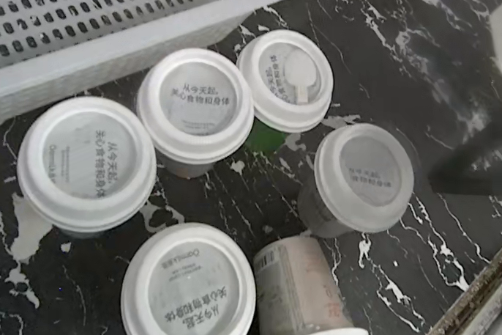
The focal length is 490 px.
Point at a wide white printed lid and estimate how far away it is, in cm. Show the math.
Pixel: (190, 286)
Edge pixels: (121, 299), (255, 299)
Size in pixels = 255 − 121 = 134 px
True size ≈ 6.8 cm
Depth = focal length × true size ÷ size in pixels = 490 × 6.8 ÷ 134 = 24.9 cm
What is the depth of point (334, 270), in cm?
37.6
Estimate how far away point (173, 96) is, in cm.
30.8
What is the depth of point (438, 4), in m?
0.567
